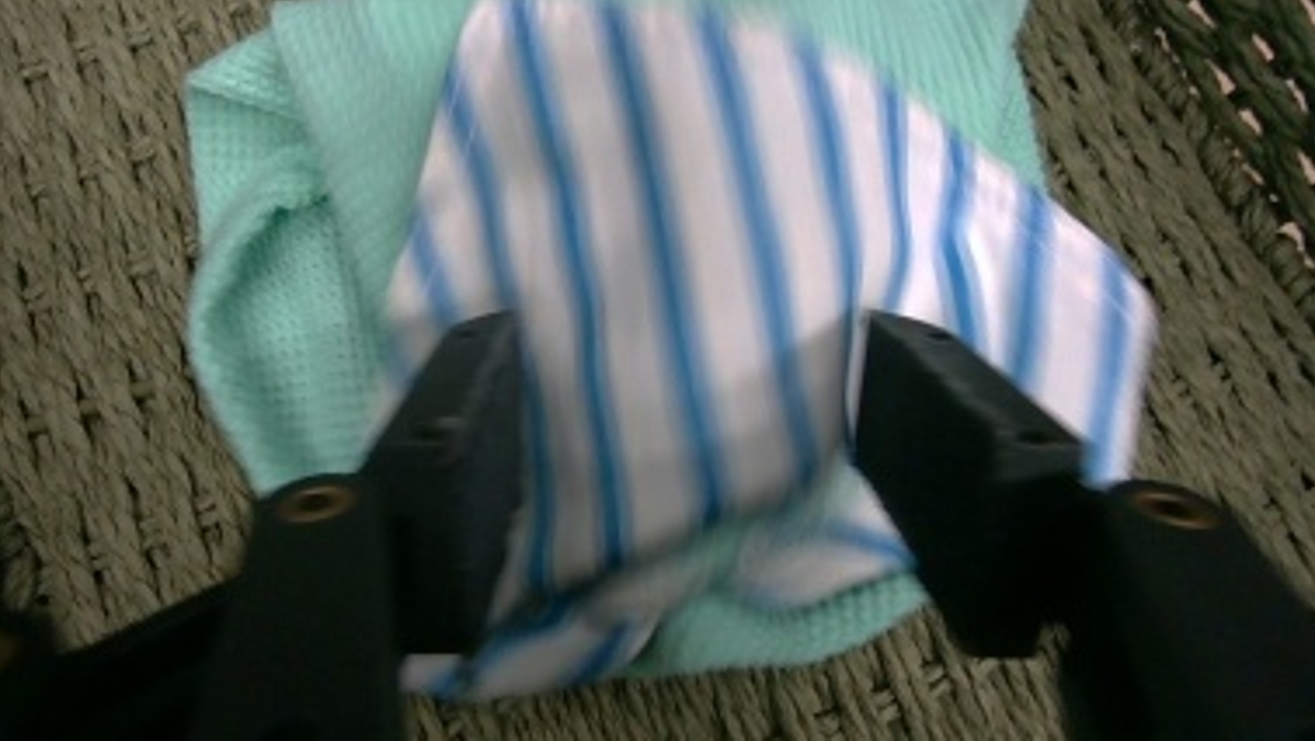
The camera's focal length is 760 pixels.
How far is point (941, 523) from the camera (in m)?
0.078
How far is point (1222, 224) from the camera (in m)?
0.157
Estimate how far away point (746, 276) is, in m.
0.112
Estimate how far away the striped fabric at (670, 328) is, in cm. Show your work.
Actual size ≈ 11.9 cm
Edges: (391, 349), (1144, 294)
Size in the image = √((1144 - 391)² + (349 - 294)²) = 755 px
Distance = focal length × actual size / size in the image = 760 × 11.9 / 755 = 12.0 cm
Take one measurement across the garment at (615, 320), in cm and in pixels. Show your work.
Actual size ≈ 15.5 cm
Edges: (198, 368), (1117, 264)
Size in the image = √((1117 - 198)² + (368 - 264)²) = 925 px
